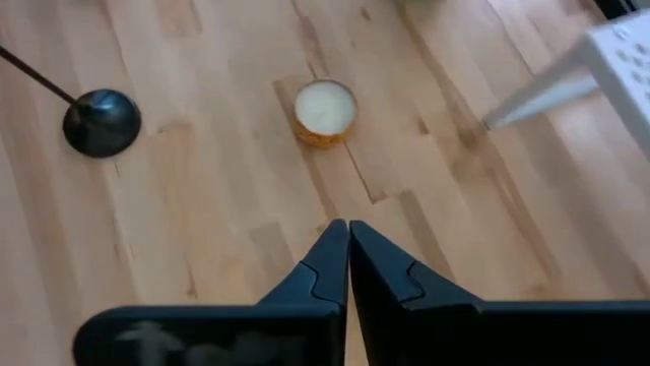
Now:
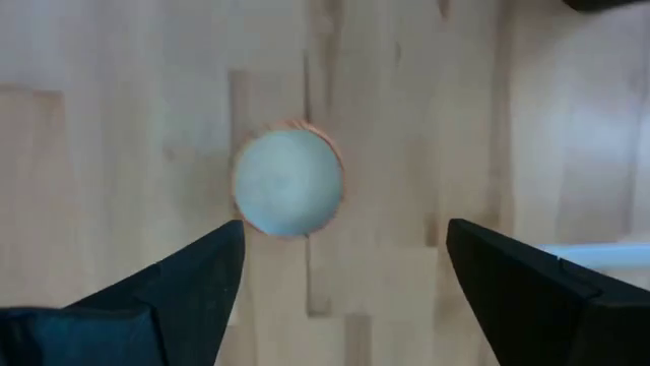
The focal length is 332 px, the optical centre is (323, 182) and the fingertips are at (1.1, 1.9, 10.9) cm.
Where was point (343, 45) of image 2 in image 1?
[325, 50]
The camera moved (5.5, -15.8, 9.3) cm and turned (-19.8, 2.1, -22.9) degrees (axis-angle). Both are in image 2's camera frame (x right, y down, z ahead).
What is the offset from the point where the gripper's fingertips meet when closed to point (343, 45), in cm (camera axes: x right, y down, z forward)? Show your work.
Same point in image 1: (325, 50)
Lens distortion: small
Corrected for the turn = (325, 50) rotated by (19.8, -2.1, 22.9) degrees = (401, -95)
Shift in y = -95 - 45 = -140 px
Pixels from centre = -95 - 182 = -277 px
Depth = (focal length × move down - pixels from centre × move ahead) / shift = (332 × (-15.8) - (-277) × 9.3) / (-140) = (-5245.6 - (-2576.1)) / (-140) = -2669.5 / (-140) = 19.1 cm
Right of the camera = (x - centre x) × depth / focal length = (343 - 323) × 19.1 / 332 = 1.2 cm
Down from the camera = (y - centre y) × depth / focal length = (45 - 182) × 19.1 / 332 = -7.9 cm
Offset = (right, down, depth) - fingertips = (1.2, -7.9, 19.1) - (1.1, 1.9, 10.9) = (0.1, -9.8, 8.2) cm
If I closed now, would that point be between the fingertips? no
